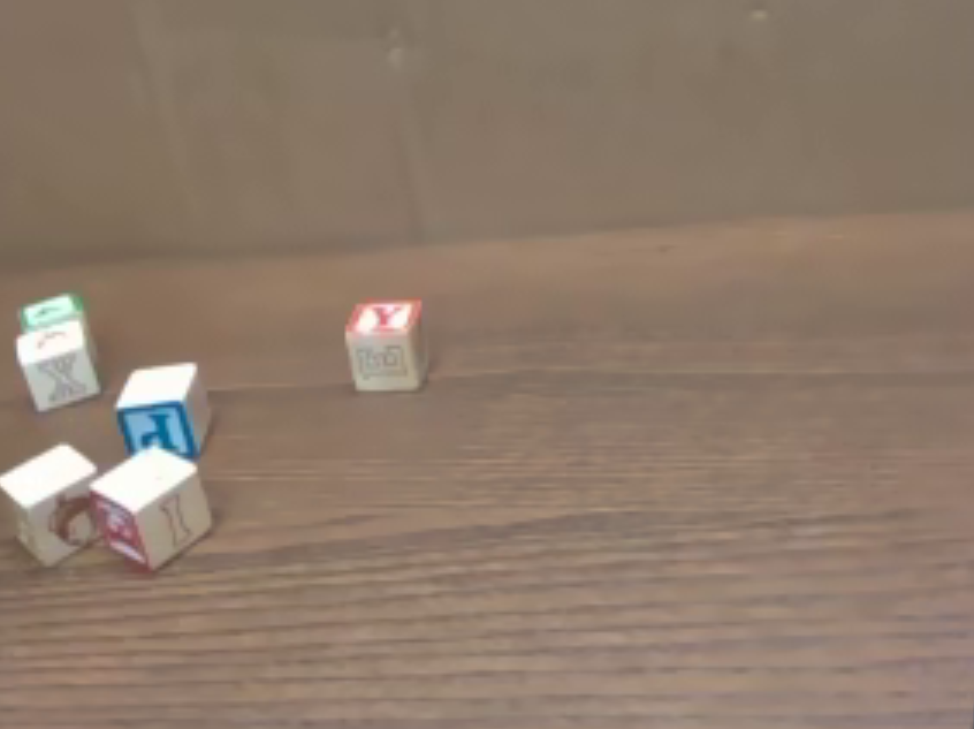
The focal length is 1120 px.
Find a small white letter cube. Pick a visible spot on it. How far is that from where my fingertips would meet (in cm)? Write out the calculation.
Where the fingertips would meet: at (443, 689), depth ≈ 9.5 cm
Small white letter cube: at (46, 488), depth ≈ 42.5 cm
Ahead = object depth - fingertip depth = 42.5 - 9.5 = 33.0 cm
Right of the fingertips ≈ -15.2 cm
Down from the fingertips ≈ 4.5 cm
Distance = √(ahead² + right² + down²) = √(33.0² + (-15.2)² + 4.5²) = 36.6 cm
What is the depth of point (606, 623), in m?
0.357
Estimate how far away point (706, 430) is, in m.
0.446
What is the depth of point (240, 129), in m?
0.657
